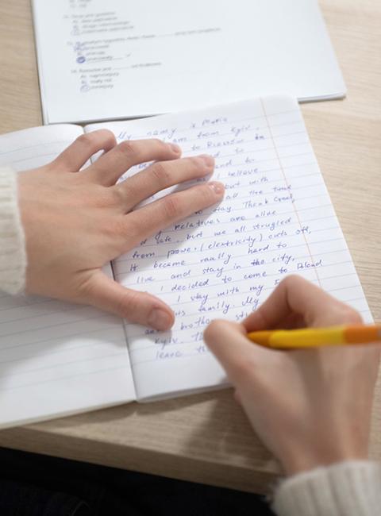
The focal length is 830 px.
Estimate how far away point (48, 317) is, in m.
0.507
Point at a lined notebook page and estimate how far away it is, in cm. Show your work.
Pixel: (233, 237)
Opposite edges: (162, 394), (293, 102)
Apparent span = √((293 - 162)² + (394 - 102)²) = 320 px
Physical span ≈ 20.7 cm
Depth = focal length × physical span / apparent span = 830 × 20.7 / 320 = 53.7 cm
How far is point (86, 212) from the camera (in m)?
0.525
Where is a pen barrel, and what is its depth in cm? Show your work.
Pixel: (307, 337)
Opposite edges: (269, 340), (343, 336)
Apparent span = √((343 - 269)² + (340 - 336)²) = 74 px
Physical span ≈ 4.0 cm
Depth = focal length × physical span / apparent span = 830 × 4.0 / 74 = 44.9 cm
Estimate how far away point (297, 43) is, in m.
0.633
